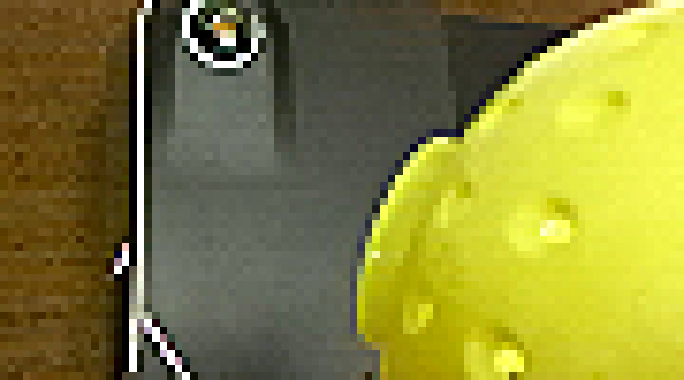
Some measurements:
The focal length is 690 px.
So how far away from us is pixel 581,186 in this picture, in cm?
8.8
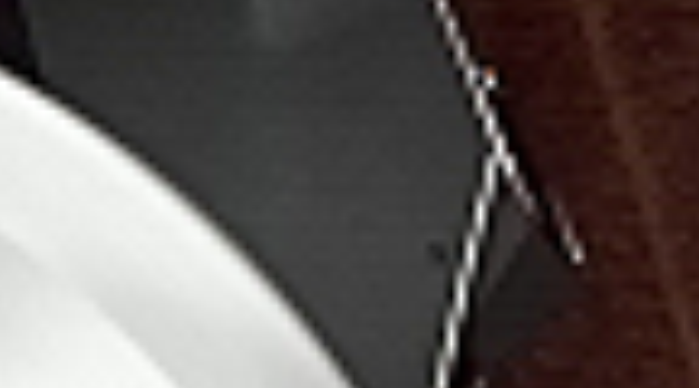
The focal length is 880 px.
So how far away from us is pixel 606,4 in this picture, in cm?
71.6
